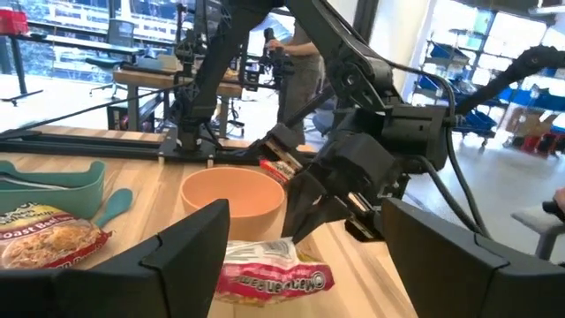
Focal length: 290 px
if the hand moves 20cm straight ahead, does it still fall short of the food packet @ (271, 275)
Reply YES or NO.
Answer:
NO
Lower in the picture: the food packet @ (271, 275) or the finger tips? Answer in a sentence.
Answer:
The food packet @ (271, 275) is lower in the picture.
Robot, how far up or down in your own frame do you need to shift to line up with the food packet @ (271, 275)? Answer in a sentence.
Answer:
In the gripper's own frame, the food packet @ (271, 275)'s up/down displacement from the approach line is 11.4cm down.
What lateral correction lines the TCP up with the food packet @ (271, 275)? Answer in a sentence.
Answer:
Seen from the wrist camera, the food packet @ (271, 275) is offset from the fingertips by 2.1cm left.
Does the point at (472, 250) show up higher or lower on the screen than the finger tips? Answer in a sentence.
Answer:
The point at (472, 250) is lower in the image.
